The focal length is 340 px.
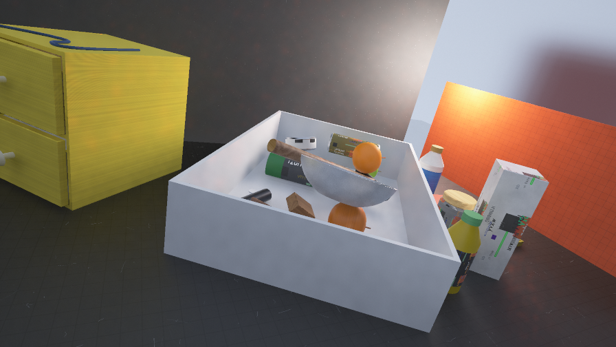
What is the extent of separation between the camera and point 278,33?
0.996 m

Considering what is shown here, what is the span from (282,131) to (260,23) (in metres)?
0.308

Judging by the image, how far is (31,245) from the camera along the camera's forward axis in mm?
469

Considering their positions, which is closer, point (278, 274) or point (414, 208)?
point (278, 274)

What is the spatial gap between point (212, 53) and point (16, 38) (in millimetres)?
495

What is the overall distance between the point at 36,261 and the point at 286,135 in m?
0.698

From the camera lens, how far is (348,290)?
0.476m

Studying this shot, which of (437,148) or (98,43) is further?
(437,148)

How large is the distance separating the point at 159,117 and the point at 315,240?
16.60 inches

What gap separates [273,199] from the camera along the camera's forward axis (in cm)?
74.1

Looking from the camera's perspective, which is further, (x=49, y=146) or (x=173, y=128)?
(x=173, y=128)

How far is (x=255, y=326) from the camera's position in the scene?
42.4 cm

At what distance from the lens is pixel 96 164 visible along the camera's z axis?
574 millimetres

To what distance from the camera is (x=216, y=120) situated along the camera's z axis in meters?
1.029

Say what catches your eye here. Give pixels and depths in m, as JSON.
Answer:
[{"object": "can", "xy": [302, 142], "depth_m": 0.902}, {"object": "bowl", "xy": [344, 184], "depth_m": 0.524}, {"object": "box", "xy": [505, 213], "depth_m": 0.599}]

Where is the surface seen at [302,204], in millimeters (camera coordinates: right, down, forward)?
(-10, 60, 654)

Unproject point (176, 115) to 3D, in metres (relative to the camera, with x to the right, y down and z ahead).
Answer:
(-0.276, -0.122, 0.716)

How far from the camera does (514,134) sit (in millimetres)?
1041
